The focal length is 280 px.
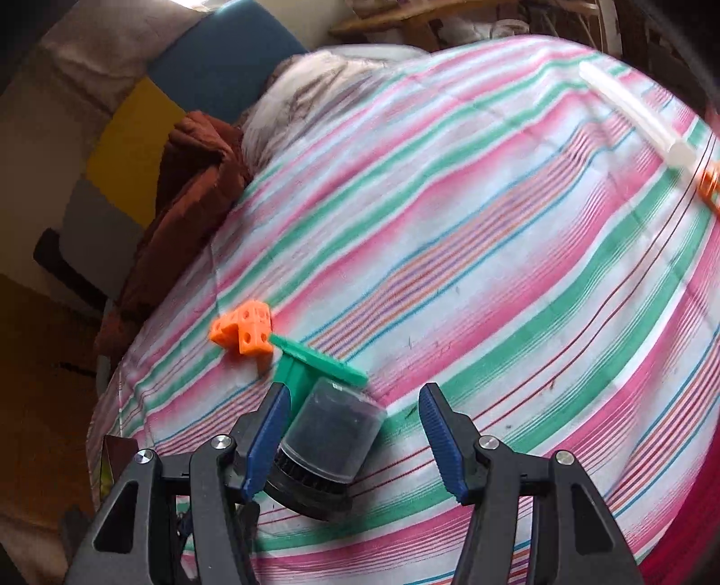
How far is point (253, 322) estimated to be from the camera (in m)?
0.202

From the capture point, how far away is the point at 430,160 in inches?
7.63

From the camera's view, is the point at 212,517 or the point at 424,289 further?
the point at 424,289

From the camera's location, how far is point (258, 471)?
73 mm

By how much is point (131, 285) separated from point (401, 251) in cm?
40.9

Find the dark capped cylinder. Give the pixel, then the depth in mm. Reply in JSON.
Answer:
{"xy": [326, 452], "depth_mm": 118}

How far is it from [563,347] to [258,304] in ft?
0.694

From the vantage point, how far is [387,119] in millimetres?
237

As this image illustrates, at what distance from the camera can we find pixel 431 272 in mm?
166

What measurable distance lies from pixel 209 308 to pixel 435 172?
258 millimetres

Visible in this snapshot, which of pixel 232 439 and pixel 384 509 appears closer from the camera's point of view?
pixel 232 439

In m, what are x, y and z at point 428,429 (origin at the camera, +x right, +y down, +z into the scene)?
(0.030, 0.047, 0.103)

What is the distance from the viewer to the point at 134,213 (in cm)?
64.1

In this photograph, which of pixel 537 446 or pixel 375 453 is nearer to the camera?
pixel 537 446

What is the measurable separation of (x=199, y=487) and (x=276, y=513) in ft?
0.468

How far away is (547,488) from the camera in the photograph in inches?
2.14

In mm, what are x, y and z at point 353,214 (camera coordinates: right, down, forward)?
(0, -81, 213)

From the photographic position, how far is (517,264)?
5.50 inches

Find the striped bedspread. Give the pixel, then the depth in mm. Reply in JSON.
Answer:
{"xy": [495, 269], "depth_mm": 146}
